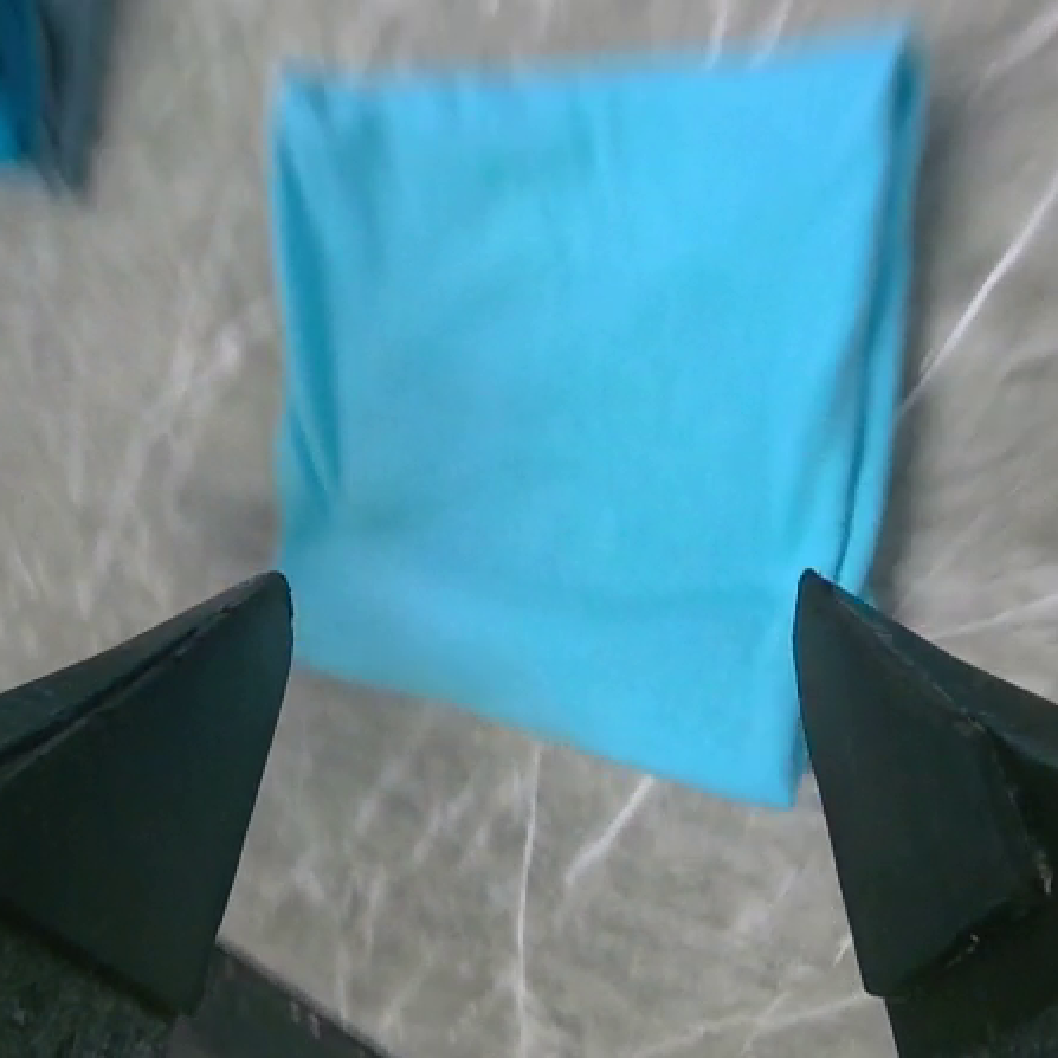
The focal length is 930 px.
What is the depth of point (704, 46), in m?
0.295
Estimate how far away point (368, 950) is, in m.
0.372
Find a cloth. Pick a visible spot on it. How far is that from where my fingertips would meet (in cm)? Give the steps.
Where the fingertips would meet: pixel (536, 600), depth ≈ 14.9 cm
Cloth: pixel (595, 299), depth ≈ 29.8 cm
Ahead = object depth - fingertip depth = 29.8 - 14.9 = 14.9 cm
Right of the fingertips ≈ 1.3 cm
Down from the fingertips ≈ -7.8 cm
Distance = √(ahead² + right² + down²) = √(14.9² + 1.3² + (-7.8)²) = 16.9 cm
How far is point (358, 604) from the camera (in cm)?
35.6
